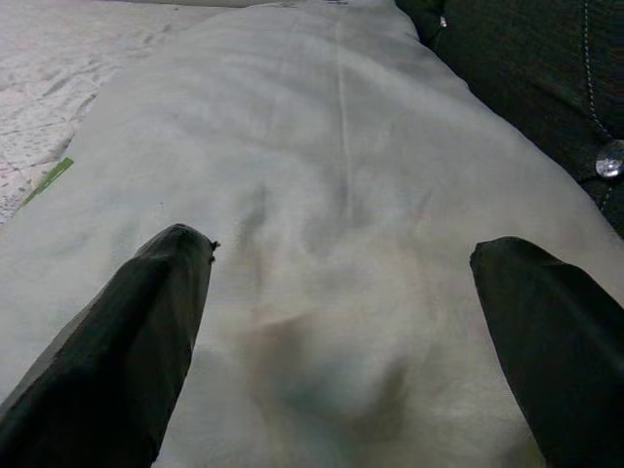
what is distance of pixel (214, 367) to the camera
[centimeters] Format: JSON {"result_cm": 12.2}
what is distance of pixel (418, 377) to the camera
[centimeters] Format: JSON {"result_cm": 10.5}
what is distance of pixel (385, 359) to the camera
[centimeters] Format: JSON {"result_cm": 10.9}
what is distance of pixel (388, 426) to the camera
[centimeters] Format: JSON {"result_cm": 10.7}
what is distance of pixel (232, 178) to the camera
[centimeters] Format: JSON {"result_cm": 16.4}
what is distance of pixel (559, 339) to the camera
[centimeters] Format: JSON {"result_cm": 7.0}
